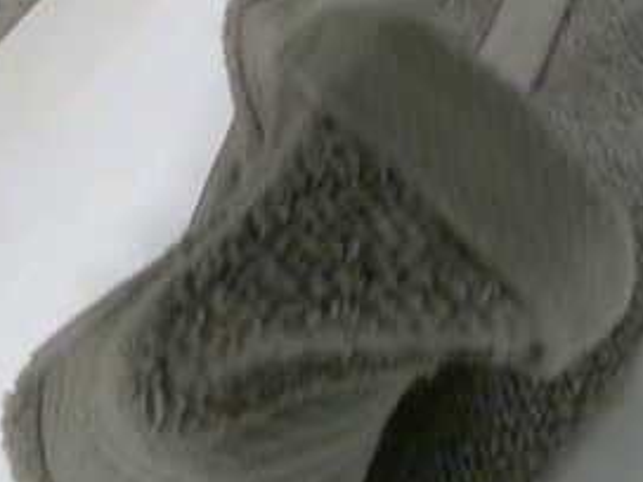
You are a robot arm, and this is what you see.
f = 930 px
> What is the depth value of the spot at <83, 202>?
around 386 millimeters
> Distance from camera: which is greater, the spot at <161, 135> or the spot at <43, 126>?
the spot at <43, 126>
> How far do you reckon the spot at <161, 135> is from the spot at <83, 202>?
around 43 millimeters
> Please report the distance between the lens and the spot at <15, 253>.
around 395 millimeters
> Report the depth value at the spot at <98, 194>.
around 383 millimeters
